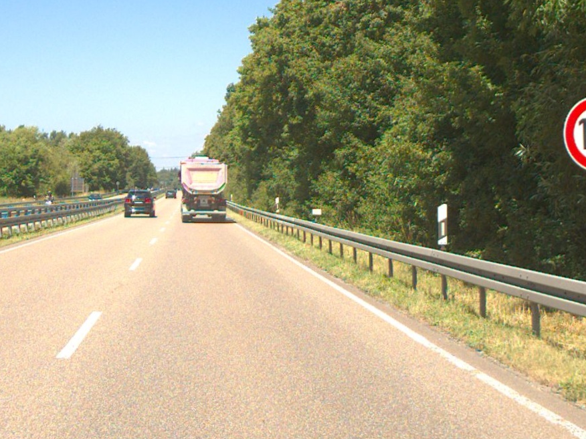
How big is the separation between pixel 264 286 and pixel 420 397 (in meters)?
9.96

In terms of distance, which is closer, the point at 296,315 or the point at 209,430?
the point at 209,430

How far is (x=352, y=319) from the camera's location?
1348cm

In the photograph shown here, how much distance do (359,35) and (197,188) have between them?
2141 centimetres

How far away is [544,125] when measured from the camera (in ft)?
46.7

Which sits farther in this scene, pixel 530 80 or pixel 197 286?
pixel 197 286

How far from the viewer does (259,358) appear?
399 inches

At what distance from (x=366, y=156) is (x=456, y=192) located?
47.5 feet

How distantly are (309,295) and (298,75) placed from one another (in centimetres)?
2964

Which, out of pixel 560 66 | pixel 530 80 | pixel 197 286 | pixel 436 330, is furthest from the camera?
pixel 197 286

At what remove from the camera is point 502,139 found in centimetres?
1852

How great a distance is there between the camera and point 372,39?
39.3m

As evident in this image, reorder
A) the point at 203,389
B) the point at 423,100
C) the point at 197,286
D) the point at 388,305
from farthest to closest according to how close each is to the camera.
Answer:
the point at 423,100 > the point at 197,286 > the point at 388,305 > the point at 203,389

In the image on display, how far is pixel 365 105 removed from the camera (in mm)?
37510

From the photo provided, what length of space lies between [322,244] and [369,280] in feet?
35.8

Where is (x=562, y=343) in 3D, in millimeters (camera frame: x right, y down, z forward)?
(2688, 1181, 11076)

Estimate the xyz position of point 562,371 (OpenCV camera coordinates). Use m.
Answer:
(2.26, 1.22, 9.36)

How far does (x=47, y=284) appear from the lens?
17600 millimetres

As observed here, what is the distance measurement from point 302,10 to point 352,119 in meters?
14.4

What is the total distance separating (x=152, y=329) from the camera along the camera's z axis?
12.1 metres

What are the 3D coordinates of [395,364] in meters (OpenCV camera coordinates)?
(0.94, 1.27, 10.11)

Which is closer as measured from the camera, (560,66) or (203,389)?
(203,389)

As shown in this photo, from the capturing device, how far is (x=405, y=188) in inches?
1091
